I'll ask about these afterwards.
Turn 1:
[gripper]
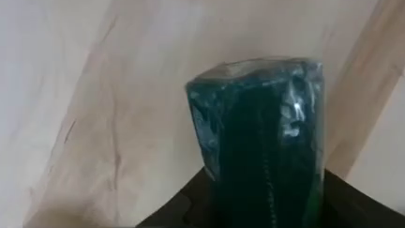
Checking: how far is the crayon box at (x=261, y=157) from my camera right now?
6.7 cm, roughly.
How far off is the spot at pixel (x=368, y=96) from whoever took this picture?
Around 13.3 cm.
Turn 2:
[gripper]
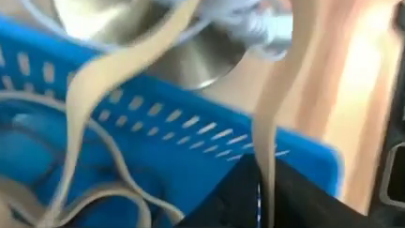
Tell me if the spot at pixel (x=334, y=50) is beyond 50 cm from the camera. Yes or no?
No
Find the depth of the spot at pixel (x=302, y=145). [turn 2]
Somewhere near 11.9 cm.
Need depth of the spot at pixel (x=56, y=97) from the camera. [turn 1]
It's 13.7 cm away.
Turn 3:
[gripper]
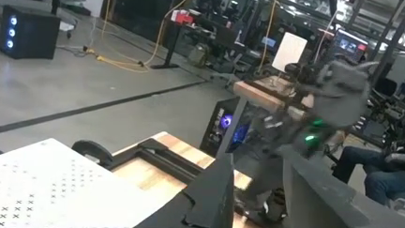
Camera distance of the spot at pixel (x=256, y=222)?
Estimated at 68.6 cm.
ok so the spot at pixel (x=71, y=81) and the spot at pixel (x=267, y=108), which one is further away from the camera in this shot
The spot at pixel (x=71, y=81) is deeper.
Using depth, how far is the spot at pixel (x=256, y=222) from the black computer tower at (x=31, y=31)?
Around 361.2 cm, point to point.
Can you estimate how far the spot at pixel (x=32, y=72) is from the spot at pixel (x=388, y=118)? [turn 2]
Straight line: 23.1 cm.
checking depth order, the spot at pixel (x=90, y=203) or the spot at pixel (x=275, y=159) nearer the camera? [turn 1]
The spot at pixel (x=275, y=159) is nearer the lens.
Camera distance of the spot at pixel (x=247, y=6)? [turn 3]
Estimated at 441.7 cm.
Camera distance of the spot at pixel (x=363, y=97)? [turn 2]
21.2 cm or so.
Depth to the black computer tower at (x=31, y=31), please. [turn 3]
About 348.8 cm.
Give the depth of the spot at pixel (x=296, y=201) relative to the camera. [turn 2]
It's roughly 6.8 cm from the lens.
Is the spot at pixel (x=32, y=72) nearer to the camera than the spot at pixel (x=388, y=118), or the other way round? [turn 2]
Should be the spot at pixel (x=32, y=72).
